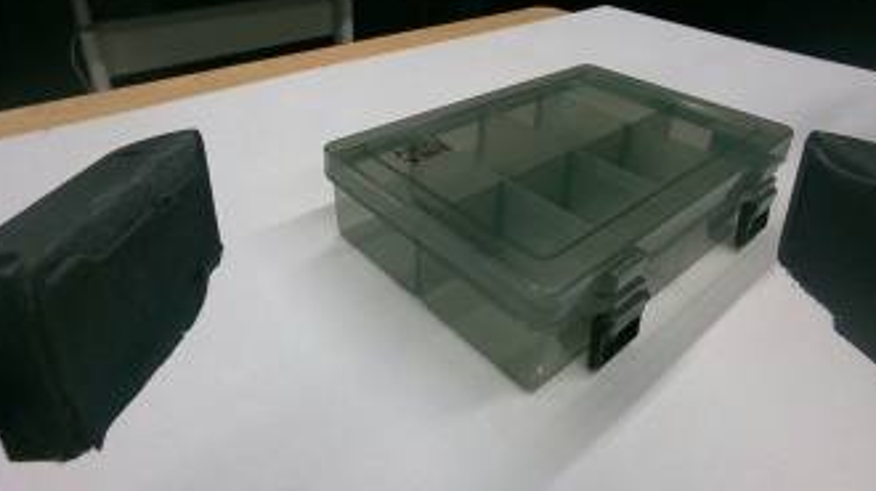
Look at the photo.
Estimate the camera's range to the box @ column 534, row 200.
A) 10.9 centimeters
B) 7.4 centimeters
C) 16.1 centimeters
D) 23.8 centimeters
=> D) 23.8 centimeters
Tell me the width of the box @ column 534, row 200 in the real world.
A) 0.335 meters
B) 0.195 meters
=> B) 0.195 meters
